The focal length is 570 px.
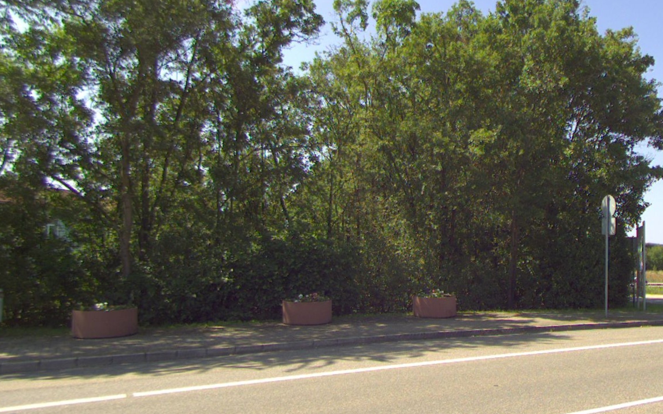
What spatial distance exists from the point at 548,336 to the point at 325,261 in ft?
21.4

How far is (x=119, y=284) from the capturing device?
14.4 meters

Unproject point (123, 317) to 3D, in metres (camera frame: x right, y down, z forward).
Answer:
(-4.14, 2.16, 12.03)

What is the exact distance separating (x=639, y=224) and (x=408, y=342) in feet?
37.7

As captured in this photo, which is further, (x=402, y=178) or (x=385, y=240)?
(x=402, y=178)

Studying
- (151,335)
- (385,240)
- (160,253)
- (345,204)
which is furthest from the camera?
(385,240)

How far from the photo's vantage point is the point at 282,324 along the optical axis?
12722mm

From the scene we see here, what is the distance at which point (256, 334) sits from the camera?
450 inches

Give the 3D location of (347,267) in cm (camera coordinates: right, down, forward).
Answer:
(46, 163, 1594)

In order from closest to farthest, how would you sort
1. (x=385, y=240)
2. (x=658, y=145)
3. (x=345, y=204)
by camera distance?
(x=345, y=204), (x=385, y=240), (x=658, y=145)

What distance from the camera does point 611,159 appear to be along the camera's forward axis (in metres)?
18.0

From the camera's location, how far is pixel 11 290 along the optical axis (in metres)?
14.6

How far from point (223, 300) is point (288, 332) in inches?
146

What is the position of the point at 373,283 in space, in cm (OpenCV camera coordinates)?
(128, 225, 1719)

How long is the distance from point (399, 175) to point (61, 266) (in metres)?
10.1

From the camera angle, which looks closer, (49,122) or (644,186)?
(49,122)

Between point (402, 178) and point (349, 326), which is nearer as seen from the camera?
point (349, 326)

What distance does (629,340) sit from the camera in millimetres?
9958

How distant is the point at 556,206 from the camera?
20881mm

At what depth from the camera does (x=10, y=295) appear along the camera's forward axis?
47.6ft

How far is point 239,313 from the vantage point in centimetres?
1462

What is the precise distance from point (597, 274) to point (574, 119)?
5.81 m

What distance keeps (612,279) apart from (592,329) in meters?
8.08
